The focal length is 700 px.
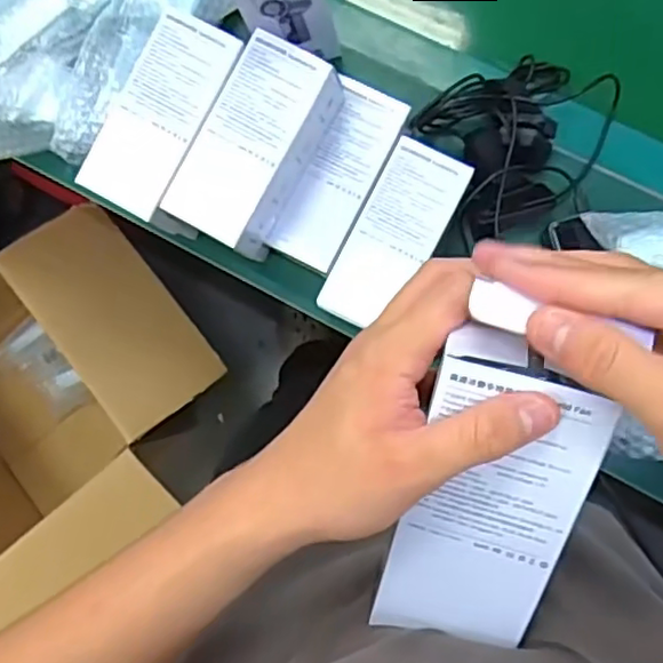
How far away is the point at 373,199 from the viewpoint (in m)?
0.617

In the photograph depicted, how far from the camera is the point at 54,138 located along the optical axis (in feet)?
2.159

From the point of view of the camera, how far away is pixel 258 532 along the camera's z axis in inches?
11.88

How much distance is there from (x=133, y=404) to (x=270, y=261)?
0.574m

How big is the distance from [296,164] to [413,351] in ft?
1.124

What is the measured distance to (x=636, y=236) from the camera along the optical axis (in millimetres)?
560

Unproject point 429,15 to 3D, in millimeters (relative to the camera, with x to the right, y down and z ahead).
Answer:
(95, -307, 684)

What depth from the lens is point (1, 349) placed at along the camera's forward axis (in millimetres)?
1483

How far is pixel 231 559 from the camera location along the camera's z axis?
0.997 feet

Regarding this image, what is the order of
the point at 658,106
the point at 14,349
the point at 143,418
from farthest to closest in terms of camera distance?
the point at 14,349 > the point at 143,418 > the point at 658,106

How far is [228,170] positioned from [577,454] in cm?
37.9

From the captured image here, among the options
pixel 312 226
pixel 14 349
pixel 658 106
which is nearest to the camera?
pixel 312 226

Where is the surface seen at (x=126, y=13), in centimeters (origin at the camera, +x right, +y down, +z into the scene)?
(-18.3, -28.4, 62.7)

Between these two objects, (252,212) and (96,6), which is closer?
(252,212)

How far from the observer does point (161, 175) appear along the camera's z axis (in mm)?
569

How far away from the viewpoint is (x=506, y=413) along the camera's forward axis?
0.267m

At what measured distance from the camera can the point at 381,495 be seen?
27.8 centimetres

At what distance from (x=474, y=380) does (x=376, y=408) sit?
0.041 meters

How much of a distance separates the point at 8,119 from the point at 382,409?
561 mm

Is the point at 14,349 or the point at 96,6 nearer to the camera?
the point at 96,6

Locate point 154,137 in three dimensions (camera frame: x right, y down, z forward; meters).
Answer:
(-0.143, -0.157, 0.570)

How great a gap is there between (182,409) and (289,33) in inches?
27.70

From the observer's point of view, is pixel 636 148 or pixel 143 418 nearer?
pixel 636 148
